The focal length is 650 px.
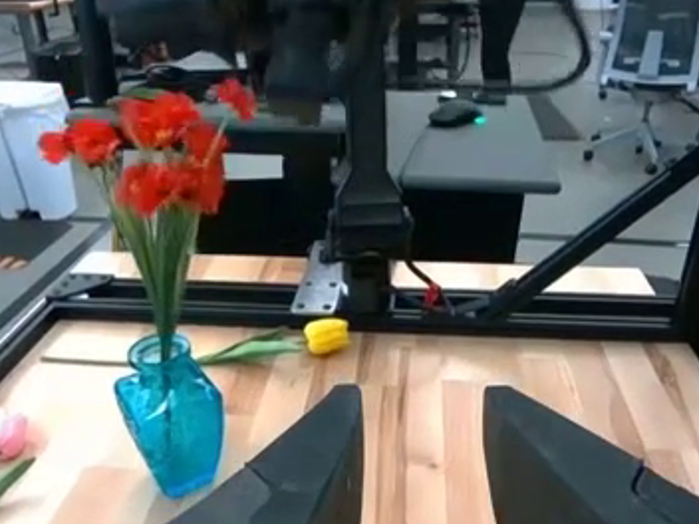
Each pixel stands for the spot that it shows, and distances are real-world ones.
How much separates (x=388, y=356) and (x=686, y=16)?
3.69 metres

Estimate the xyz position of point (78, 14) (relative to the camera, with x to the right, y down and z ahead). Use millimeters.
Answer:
(-427, -388, 1043)

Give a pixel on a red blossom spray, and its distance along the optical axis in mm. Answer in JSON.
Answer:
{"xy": [153, 143], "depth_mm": 456}

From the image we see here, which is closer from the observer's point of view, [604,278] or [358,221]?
[358,221]

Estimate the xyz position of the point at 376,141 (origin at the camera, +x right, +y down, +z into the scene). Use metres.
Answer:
(0.028, -0.121, 0.659)

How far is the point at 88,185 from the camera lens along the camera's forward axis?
363.5 centimetres

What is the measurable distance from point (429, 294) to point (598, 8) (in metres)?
5.35

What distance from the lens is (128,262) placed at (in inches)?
34.18

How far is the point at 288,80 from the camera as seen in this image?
39.0cm

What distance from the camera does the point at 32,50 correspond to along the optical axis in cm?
461.4

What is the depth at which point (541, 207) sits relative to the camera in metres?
3.24

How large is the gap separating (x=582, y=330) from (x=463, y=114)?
2.204 feet

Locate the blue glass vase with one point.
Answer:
[167, 413]

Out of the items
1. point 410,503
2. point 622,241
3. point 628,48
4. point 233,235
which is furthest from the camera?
point 628,48

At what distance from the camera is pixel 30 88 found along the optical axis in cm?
320.0

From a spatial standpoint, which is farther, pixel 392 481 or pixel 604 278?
pixel 604 278

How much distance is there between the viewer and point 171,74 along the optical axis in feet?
3.78

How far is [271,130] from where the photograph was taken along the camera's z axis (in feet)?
3.33

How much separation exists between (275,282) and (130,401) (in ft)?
1.17
